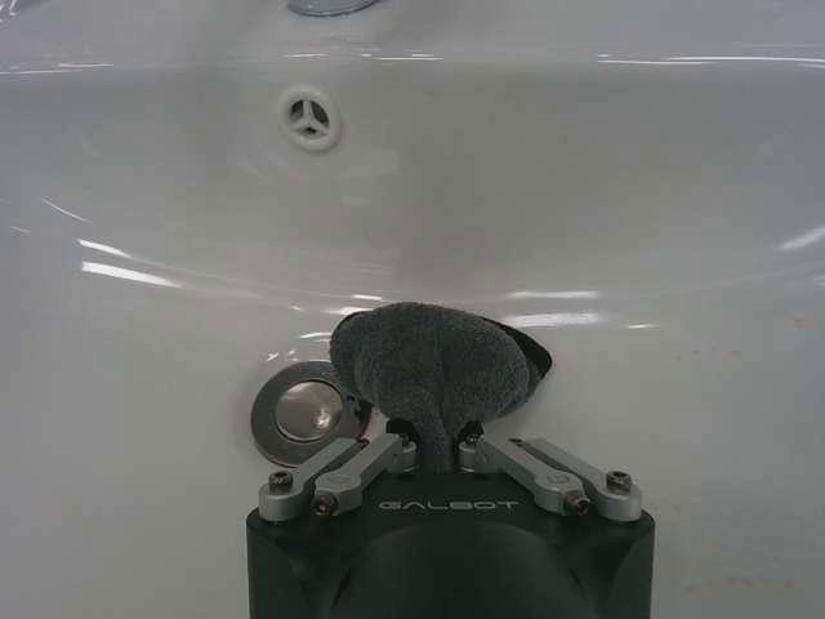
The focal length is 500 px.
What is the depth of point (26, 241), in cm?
28.9
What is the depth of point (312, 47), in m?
0.211
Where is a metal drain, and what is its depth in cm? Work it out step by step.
Position in the image: (311, 121)
Edges: (284, 94), (335, 144)
Size in the image = sqrt((335 - 284)**2 + (144 - 94)**2) = 71 px
Real size ~ 2.9 cm
Distance from the camera = focal length * real size / size in the image = 500 * 2.9 / 71 = 20.4 cm
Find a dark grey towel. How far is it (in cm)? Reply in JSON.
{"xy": [440, 368], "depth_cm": 17.5}
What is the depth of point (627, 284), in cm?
22.4
